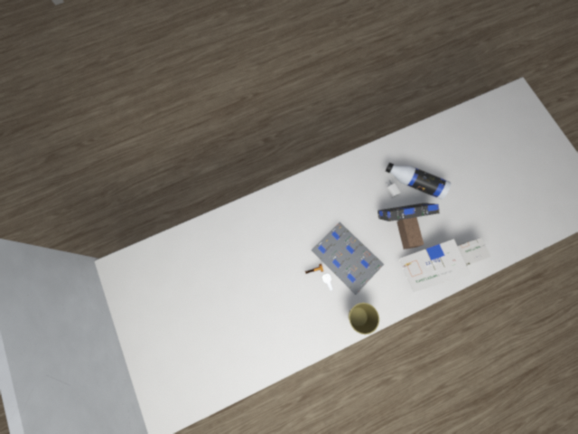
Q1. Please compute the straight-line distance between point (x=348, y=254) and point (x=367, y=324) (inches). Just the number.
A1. 7.6

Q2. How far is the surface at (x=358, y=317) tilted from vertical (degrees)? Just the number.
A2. 90

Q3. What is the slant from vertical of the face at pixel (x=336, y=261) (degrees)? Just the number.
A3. 90

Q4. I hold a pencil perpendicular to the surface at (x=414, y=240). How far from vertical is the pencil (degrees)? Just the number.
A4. 1

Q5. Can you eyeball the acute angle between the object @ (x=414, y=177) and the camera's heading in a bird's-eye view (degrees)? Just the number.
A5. 67

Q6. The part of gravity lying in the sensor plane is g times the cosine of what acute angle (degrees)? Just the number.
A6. 76

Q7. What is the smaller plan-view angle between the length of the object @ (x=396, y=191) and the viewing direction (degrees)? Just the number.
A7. 29

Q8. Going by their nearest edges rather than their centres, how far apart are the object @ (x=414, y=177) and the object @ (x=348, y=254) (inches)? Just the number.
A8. 8.1

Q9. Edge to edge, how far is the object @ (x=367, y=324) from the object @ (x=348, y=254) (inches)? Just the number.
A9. 1.2

